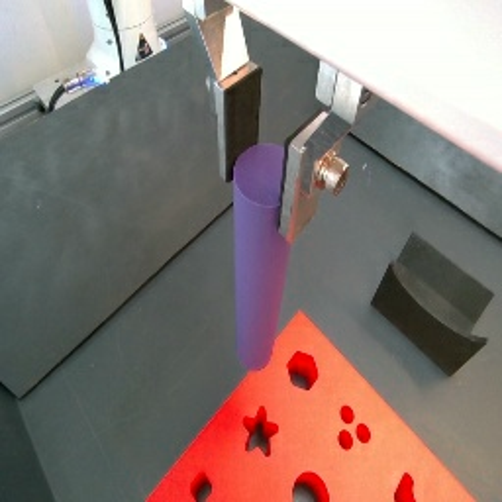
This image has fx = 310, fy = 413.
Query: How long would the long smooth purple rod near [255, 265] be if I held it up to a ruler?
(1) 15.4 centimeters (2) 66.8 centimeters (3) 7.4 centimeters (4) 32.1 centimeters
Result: (1)
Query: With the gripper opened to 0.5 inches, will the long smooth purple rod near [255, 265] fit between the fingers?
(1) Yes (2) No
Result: (2)
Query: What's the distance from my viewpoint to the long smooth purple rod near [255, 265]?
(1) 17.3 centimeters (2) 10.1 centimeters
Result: (1)
